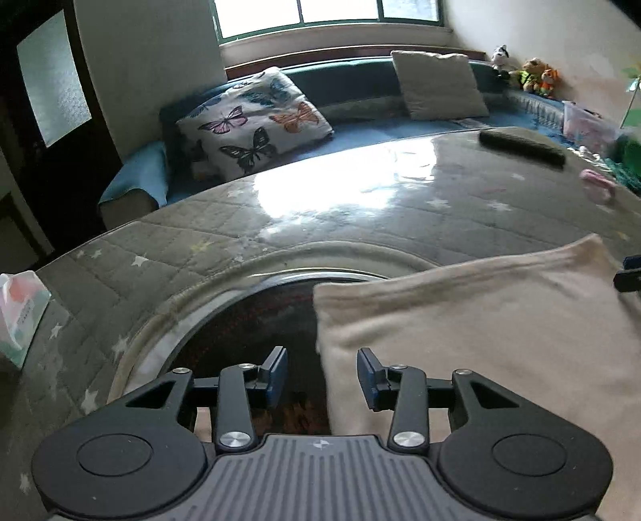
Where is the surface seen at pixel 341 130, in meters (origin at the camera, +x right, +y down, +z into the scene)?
(0.100, -0.806, 1.441)

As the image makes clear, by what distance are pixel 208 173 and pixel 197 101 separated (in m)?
0.506

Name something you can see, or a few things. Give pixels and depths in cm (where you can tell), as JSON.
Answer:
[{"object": "glass-topped table", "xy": [321, 192]}, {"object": "butterfly cushion", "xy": [252, 124], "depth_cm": 118.4}, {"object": "cream-white garment", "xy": [473, 333], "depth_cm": 18.1}, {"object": "beige cushion", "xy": [437, 84], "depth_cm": 143.6}, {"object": "tissue box", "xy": [20, 317]}]

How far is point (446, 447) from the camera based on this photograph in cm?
5.2

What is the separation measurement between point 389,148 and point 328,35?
7.230 feet

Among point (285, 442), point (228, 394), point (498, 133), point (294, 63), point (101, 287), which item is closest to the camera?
point (285, 442)

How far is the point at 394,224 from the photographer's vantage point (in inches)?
10.91

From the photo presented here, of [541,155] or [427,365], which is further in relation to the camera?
[541,155]

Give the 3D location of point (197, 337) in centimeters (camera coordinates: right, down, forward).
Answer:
(-9.9, 4.4, 21.6)

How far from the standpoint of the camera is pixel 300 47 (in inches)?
69.85

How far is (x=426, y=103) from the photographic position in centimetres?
148.9

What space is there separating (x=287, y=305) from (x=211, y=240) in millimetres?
133

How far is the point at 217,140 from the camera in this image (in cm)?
114.9

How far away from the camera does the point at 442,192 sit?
0.308 m

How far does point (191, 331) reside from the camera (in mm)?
221

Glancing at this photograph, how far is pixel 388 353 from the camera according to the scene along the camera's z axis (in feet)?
0.601

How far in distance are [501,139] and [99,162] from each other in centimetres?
212.7

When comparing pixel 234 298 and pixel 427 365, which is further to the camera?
pixel 234 298
